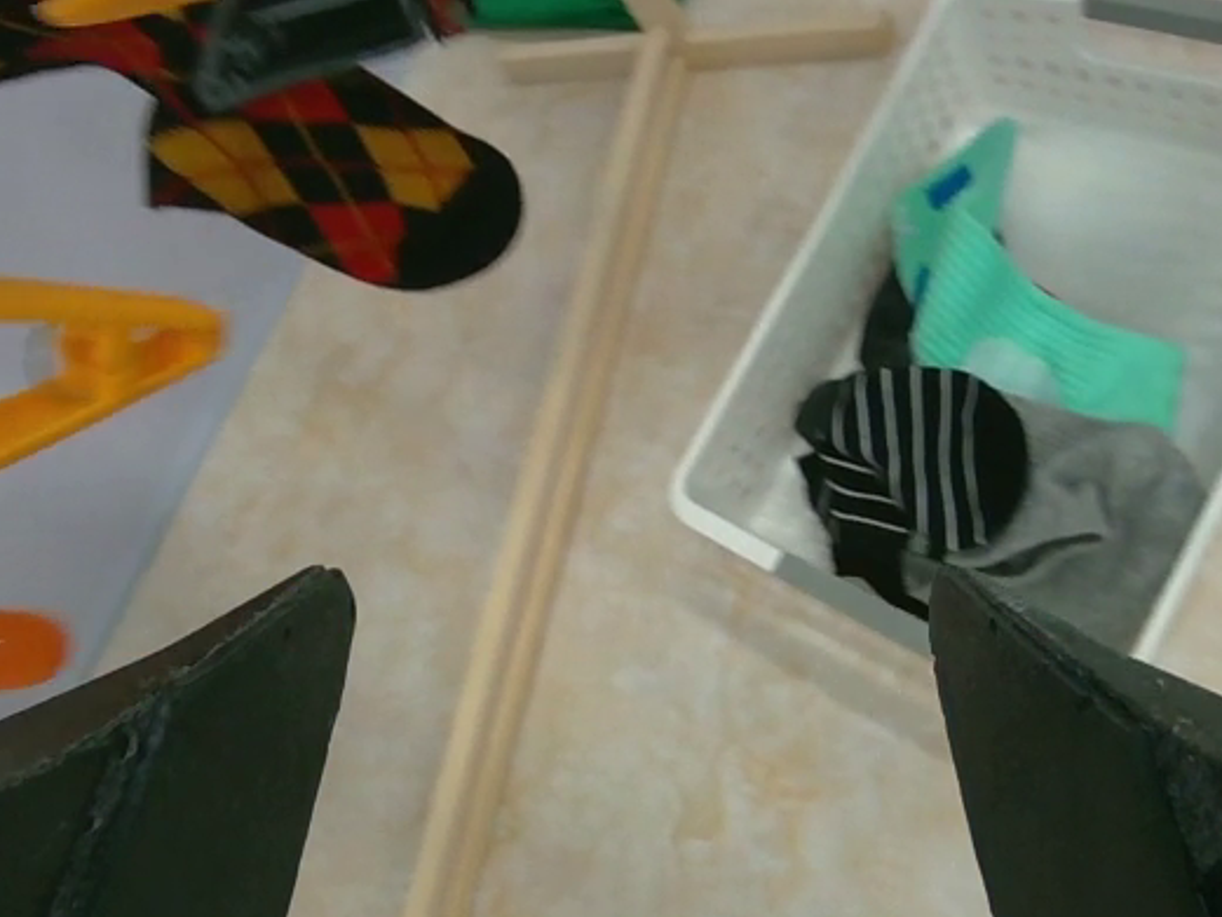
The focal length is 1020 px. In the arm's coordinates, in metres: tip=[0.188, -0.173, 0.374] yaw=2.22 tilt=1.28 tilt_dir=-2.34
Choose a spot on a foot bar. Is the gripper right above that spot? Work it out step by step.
Foot bar: pixel (552, 512)
Where the gripper would land: (1006, 770)
Error right in the image ≈ -0.220 m
Error up in the image ≈ 0.145 m
Image right, in the arm's axes = (cos(yaw), sin(yaw)) = (cos(2.22), sin(2.22)) = (-0.605, 0.797)
Image up, in the arm's axes = (-sin(yaw), cos(yaw)) = (-0.797, -0.605)
Move = error right × image right + error up × image up = -0.220 × (-0.605, 0.797) + 0.145 × (-0.797, -0.605) = (0.018, -0.263) m
Goal = tip + move = (0.188, -0.173) + (0.018, -0.263) = (0.206, -0.436) m
Distance to move = √(0.018² + (-0.263)²) = 0.264 m
Lined up (within 0.02 m)? 0.264 ≥ 0.02, so no
